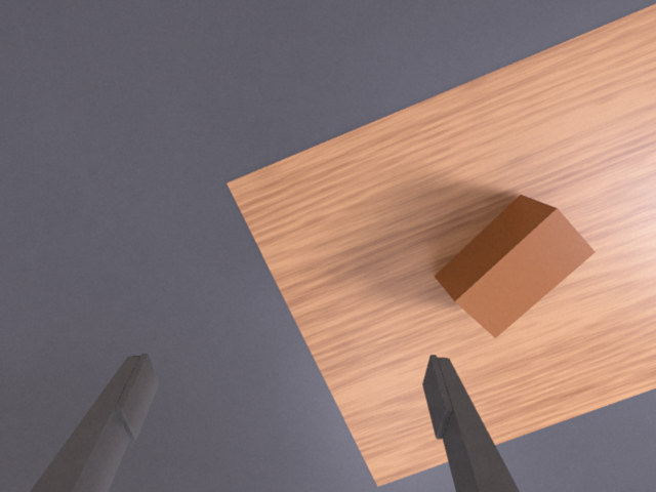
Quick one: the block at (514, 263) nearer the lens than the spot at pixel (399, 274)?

yep

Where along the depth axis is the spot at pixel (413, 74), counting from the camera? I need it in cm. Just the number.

22.4

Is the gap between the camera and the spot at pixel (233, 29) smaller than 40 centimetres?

yep

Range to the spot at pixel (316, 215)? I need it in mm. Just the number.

249

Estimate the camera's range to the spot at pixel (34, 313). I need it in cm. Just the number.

25.8

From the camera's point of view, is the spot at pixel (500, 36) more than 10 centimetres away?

yep

